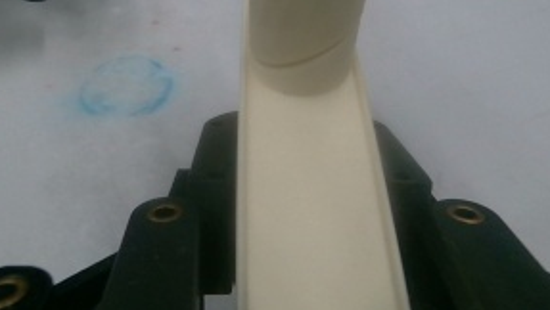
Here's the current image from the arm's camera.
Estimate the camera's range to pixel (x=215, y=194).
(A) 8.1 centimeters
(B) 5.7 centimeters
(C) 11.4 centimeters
(A)
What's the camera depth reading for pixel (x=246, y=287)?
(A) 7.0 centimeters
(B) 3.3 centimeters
(A)
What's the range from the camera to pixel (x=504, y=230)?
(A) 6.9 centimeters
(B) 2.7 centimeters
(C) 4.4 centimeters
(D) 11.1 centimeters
(A)
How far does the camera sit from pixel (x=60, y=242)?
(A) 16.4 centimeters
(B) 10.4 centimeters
(A)
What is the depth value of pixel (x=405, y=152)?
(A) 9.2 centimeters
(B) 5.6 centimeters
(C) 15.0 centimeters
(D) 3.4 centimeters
(A)
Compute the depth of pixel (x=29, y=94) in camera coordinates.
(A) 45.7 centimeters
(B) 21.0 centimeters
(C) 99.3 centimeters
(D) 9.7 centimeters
(B)
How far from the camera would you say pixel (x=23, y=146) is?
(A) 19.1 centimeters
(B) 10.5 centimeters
(A)
